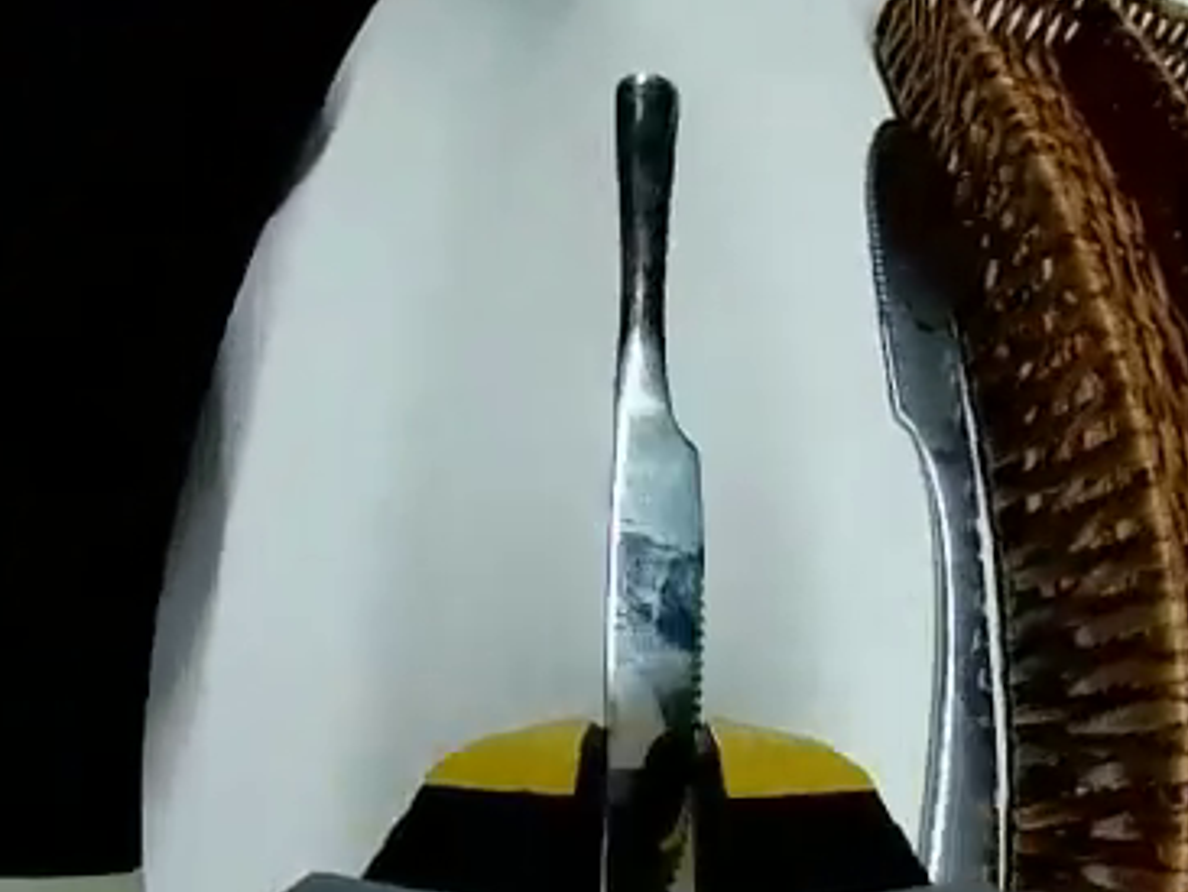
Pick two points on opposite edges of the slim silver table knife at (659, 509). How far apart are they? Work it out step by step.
True size ≈ 1.9 cm
Opposite edges: (611, 511), (702, 509)
Apparent size = √((702 - 611)² + (511 - 509)²) = 91 px
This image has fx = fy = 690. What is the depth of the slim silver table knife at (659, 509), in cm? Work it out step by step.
Depth = focal length · true size / apparent size = 690 · 1.9 / 91 = 14.4 cm
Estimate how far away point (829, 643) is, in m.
0.132
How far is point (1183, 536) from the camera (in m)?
0.133
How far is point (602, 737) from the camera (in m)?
0.104
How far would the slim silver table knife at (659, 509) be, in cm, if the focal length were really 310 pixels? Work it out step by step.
Depth = focal length · true size / apparent size = 310 · 1.9 / 91 = 6.5 cm
